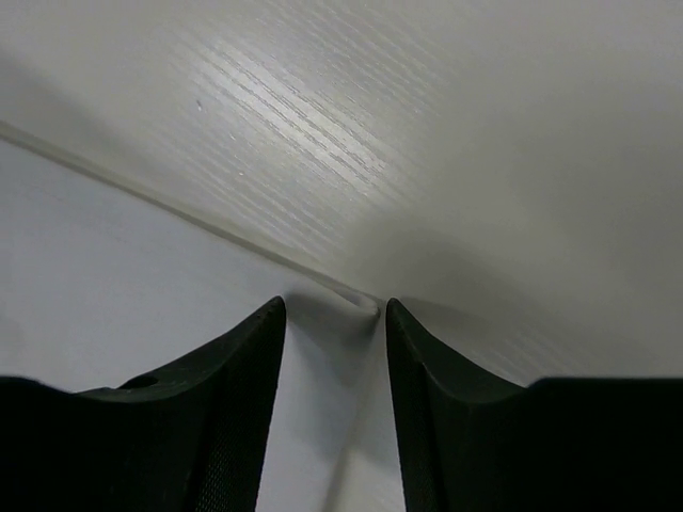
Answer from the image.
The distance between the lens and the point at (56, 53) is 16.3 centimeters.
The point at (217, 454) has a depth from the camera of 7.3 centimeters.
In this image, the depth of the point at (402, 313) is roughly 12.6 centimeters.
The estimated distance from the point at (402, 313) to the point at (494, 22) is 9.2 centimeters.
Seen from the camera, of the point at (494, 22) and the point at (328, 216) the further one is the point at (328, 216).
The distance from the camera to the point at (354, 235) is 15.0 centimeters.
